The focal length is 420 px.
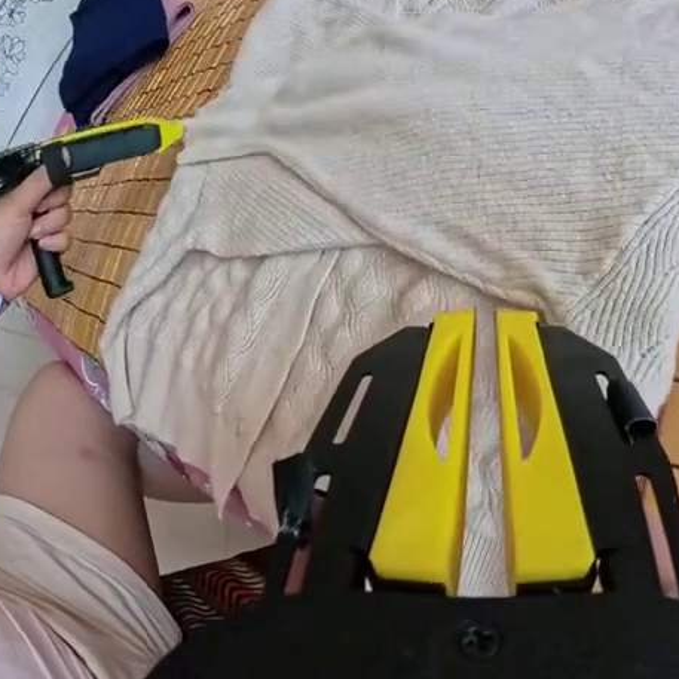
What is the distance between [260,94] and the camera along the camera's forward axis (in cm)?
28.8

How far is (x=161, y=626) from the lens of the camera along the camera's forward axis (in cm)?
29.2

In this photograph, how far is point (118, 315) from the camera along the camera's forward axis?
0.320 m

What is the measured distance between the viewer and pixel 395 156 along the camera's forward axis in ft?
0.661

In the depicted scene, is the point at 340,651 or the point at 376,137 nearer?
the point at 340,651

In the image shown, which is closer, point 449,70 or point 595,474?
point 595,474

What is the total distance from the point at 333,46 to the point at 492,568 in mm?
335

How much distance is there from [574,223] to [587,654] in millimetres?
151

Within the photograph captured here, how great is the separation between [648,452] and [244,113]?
0.325 metres

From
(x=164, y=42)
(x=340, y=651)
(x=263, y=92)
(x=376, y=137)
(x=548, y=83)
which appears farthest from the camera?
(x=164, y=42)

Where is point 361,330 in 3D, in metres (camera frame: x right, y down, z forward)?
(0.010, -0.004, 0.194)

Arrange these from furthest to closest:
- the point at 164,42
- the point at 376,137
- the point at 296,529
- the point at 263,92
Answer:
the point at 164,42
the point at 263,92
the point at 376,137
the point at 296,529

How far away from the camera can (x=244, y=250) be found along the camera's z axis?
9.91 inches

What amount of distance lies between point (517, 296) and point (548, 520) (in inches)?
4.32

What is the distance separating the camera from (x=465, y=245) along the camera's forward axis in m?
0.168

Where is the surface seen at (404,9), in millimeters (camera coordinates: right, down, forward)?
(29, -236, 244)

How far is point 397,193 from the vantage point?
0.643 feet

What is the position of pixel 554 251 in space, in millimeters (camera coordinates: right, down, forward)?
(82, -34, 145)

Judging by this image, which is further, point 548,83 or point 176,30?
point 176,30

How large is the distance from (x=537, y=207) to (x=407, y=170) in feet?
0.231

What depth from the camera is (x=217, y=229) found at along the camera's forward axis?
0.274 metres

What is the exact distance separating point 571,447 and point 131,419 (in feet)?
0.983

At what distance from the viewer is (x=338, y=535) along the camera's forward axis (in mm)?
67
